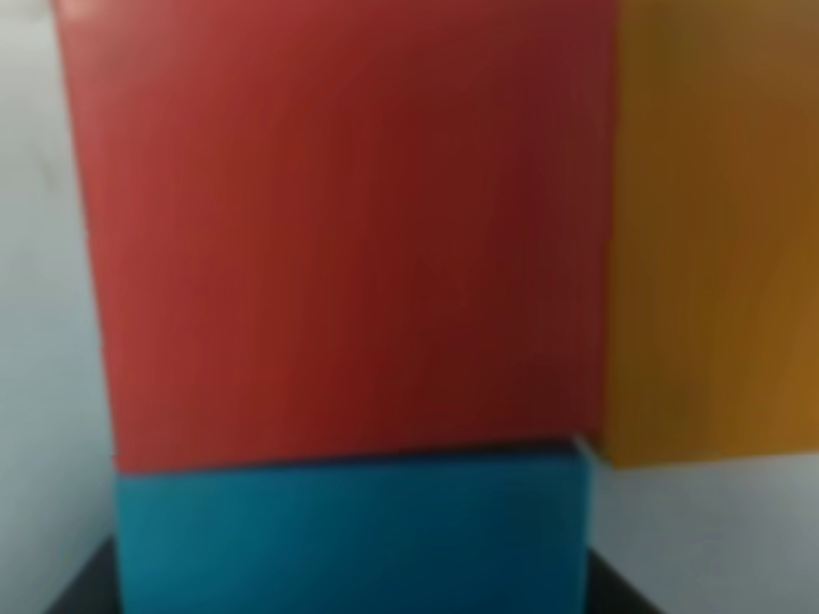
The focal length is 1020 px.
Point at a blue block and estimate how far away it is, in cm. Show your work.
Location: (346, 582)
Opposite edges: (119, 584), (584, 584)
Size in the image = 584 − 119 = 465 px
True size ≈ 4.3 cm
Distance from the camera = focal length × true size ÷ size in the image = 1020 × 4.3 ÷ 465 = 9.4 cm
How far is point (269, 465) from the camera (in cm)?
9.2
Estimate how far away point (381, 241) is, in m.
0.087
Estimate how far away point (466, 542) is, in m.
0.092
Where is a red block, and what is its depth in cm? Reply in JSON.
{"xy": [339, 195], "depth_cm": 8.5}
